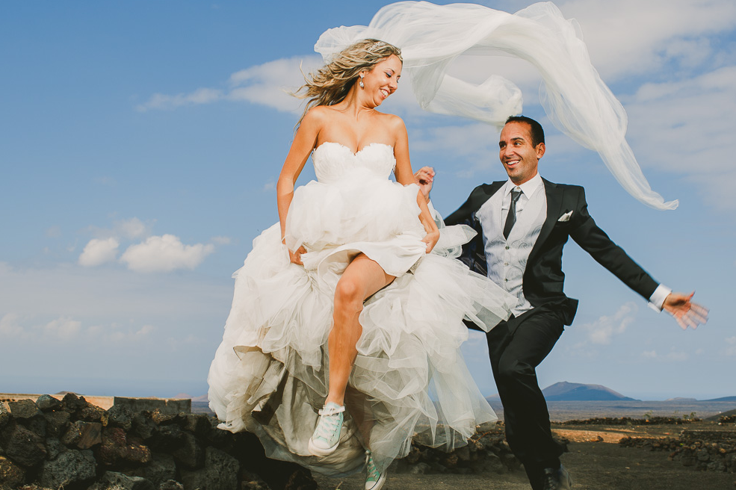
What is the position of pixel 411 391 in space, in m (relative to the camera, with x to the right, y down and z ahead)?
(0.31, 1.06, 4.63)

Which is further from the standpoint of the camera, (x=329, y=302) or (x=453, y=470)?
(x=453, y=470)

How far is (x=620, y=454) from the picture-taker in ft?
36.9

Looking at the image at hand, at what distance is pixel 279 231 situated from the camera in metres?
5.30

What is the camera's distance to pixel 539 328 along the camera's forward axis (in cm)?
497

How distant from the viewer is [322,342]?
476 centimetres

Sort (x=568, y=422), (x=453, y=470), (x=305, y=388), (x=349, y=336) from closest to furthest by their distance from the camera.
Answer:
(x=349, y=336) < (x=305, y=388) < (x=453, y=470) < (x=568, y=422)

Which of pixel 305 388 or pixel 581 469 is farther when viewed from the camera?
pixel 581 469

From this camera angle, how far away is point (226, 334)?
5.12 m

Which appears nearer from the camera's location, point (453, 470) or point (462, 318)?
point (462, 318)

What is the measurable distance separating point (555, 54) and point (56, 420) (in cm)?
504

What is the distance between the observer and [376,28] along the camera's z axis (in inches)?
217

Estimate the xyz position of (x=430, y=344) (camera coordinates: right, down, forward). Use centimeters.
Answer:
(45, 73, 469)

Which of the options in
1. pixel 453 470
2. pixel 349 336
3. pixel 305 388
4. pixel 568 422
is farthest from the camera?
pixel 568 422

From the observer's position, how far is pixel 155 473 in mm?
5249

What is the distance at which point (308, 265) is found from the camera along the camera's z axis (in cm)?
488

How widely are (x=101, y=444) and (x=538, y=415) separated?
3335 millimetres

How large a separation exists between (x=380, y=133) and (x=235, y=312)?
1845 mm

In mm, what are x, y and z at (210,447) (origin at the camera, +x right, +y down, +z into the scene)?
(-1429, 1832, 5823)

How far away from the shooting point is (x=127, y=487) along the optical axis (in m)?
4.51

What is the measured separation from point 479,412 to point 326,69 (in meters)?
3.08

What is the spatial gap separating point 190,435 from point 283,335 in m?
1.64

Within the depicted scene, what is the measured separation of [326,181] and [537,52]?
7.40ft
